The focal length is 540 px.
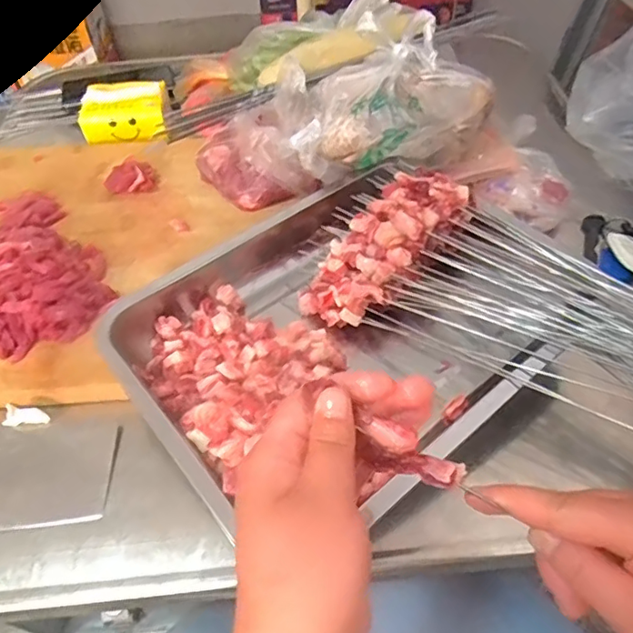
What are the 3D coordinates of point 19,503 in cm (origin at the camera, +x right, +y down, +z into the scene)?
(-21.8, 13.7, 39.4)

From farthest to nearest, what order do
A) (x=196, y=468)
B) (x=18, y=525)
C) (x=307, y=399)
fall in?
(x=18, y=525) → (x=196, y=468) → (x=307, y=399)

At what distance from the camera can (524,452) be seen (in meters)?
0.480

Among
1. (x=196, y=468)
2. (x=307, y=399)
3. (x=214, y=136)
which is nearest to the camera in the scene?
(x=307, y=399)

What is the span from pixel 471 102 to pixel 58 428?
0.473m

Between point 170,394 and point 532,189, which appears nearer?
point 170,394

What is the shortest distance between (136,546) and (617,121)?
590mm

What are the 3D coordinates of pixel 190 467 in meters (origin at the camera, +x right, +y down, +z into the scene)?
(-0.080, 0.097, 0.342)

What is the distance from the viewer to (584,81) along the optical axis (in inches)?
24.45

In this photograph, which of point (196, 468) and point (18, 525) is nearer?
point (196, 468)

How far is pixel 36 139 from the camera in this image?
0.724 m

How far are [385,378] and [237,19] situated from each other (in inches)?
65.94

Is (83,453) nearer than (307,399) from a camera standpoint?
No

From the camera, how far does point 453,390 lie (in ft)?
1.560

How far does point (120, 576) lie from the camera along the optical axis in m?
0.361

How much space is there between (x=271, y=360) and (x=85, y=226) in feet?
0.939

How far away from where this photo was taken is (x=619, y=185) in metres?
0.618

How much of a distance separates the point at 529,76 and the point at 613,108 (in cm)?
33.2

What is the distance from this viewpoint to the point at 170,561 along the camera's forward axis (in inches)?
14.29

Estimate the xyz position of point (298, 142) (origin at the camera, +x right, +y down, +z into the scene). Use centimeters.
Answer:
(-1.6, -15.4, 47.4)

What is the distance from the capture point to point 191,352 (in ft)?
1.344

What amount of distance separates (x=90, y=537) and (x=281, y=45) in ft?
1.640

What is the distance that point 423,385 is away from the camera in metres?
0.238
